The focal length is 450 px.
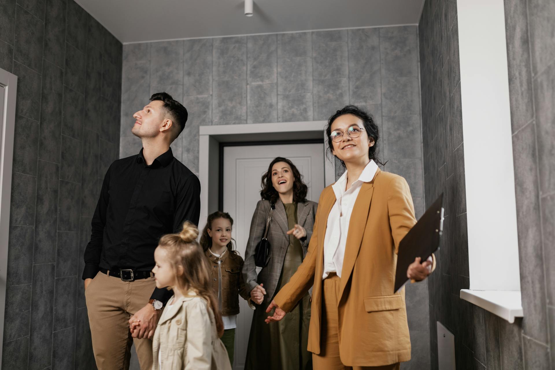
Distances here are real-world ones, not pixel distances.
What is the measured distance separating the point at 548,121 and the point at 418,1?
2.46 metres

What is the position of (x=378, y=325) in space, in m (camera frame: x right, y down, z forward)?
(0.32, 0.45, 1.45)

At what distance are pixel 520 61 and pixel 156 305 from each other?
146 centimetres

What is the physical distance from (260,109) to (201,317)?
230 centimetres

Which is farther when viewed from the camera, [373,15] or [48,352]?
[373,15]

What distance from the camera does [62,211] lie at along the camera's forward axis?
299 cm

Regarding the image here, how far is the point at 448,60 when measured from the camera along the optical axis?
94.5 inches

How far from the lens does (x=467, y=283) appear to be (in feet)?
6.48

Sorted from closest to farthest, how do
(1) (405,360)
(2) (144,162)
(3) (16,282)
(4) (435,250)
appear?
1. (4) (435,250)
2. (1) (405,360)
3. (2) (144,162)
4. (3) (16,282)

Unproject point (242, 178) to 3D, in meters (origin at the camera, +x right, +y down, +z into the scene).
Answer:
(-0.30, -0.06, 3.89)

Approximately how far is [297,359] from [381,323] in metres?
1.38

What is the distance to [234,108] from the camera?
12.1ft

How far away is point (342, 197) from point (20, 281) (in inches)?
77.6

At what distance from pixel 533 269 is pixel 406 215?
391 mm

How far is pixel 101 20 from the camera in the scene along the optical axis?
11.5 ft

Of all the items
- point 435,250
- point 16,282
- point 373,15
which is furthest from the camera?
point 373,15

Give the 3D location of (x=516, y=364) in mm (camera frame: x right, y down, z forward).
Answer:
(733, 550, 1393)

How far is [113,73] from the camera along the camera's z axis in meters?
3.71

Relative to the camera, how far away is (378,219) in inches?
59.9

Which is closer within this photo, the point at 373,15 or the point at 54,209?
the point at 54,209

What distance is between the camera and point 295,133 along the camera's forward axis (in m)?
3.62

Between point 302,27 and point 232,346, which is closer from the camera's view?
point 232,346

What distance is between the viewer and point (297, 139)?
381 centimetres
